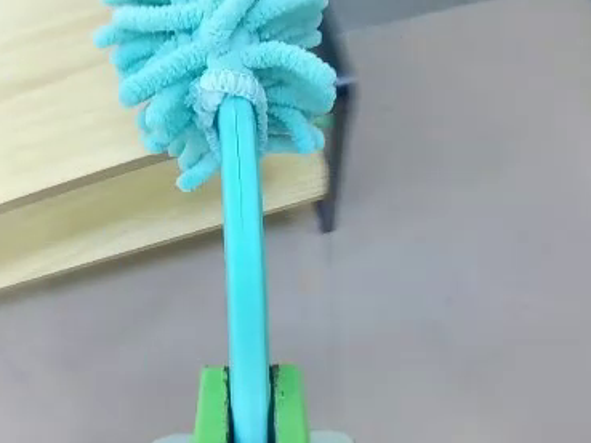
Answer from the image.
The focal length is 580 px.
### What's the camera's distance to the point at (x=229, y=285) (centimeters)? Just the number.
14

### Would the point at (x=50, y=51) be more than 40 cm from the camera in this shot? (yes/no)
No

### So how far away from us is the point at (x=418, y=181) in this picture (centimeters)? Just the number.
59

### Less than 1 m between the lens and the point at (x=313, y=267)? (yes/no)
Yes

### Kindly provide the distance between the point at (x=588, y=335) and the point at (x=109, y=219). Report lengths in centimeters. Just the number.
49

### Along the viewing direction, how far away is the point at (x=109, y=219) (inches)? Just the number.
17

